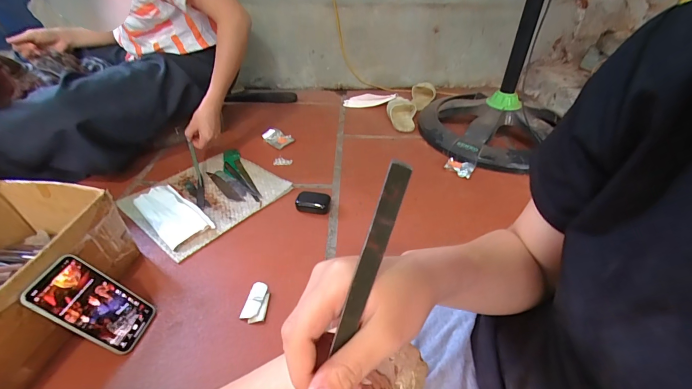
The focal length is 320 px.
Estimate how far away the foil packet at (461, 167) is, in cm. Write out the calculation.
Opposite edges: (444, 164), (473, 172)
True span across the view ≈ 7.9 cm
Apparent span = √((473 − 444)² + (172 − 164)²) = 30 px
Depth = focal length × true span ÷ apparent span = 320 × 7.9 ÷ 30 = 84.3 cm
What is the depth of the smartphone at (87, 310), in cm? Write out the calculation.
Opposite edges: (40, 275), (140, 338)
True span across the view ≈ 17.4 cm
Apparent span = √((140 − 40)² + (338 − 275)²) = 118 px
Depth = focal length × true span ÷ apparent span = 320 × 17.4 ÷ 118 = 47.2 cm
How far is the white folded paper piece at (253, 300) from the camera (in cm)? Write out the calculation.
Opposite edges: (265, 283), (248, 323)
True span across the view ≈ 7.3 cm
Apparent span = √((265 − 248)² + (323 − 283)²) = 43 px
Depth = focal length × true span ÷ apparent span = 320 × 7.3 ÷ 43 = 54.3 cm
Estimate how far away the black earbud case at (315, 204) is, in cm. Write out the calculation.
Opposite edges: (295, 200), (330, 205)
True span across the view ≈ 8.2 cm
Apparent span = √((330 − 295)² + (205 − 200)²) = 35 px
Depth = focal length × true span ÷ apparent span = 320 × 8.2 ÷ 35 = 75.0 cm
